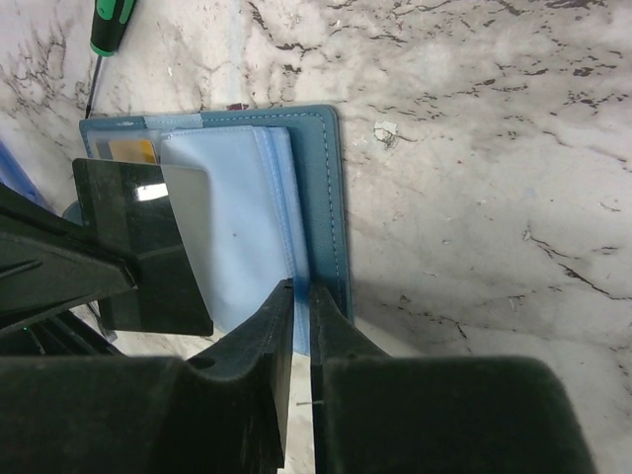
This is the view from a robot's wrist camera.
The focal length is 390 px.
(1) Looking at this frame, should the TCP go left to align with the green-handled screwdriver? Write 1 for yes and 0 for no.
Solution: 1
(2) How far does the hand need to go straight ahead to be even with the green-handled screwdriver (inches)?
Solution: Approx. 3.5 inches.
